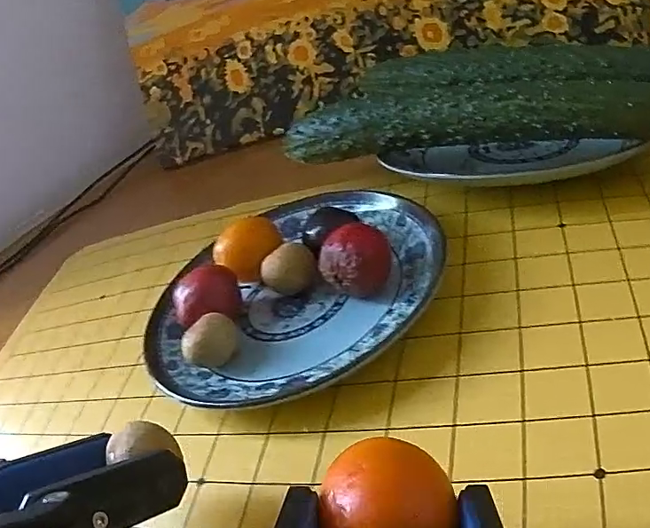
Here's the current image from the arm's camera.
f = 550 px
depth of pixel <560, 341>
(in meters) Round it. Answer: Approximately 0.19 m
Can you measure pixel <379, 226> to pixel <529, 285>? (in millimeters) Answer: Approximately 90 mm
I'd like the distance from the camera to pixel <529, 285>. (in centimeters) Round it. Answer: Approximately 22 cm
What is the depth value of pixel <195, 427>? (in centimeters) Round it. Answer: Approximately 22 cm
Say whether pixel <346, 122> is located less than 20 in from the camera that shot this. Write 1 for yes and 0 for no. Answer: 1
